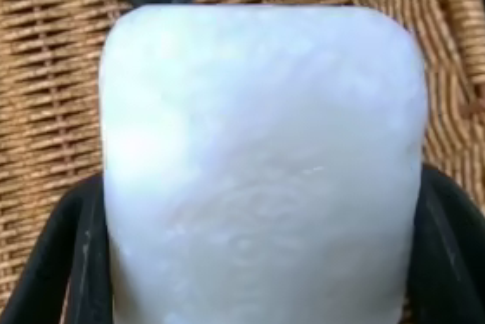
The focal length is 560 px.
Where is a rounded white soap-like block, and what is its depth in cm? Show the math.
Pixel: (264, 99)
Edges: (106, 210), (413, 210)
Apparent size = 413 - 106 = 307 px
Actual size ≈ 6.0 cm
Distance from the camera = focal length × actual size / apparent size = 560 × 6.0 / 307 = 10.9 cm
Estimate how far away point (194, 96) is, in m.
0.101
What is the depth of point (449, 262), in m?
0.096
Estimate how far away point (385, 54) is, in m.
0.101
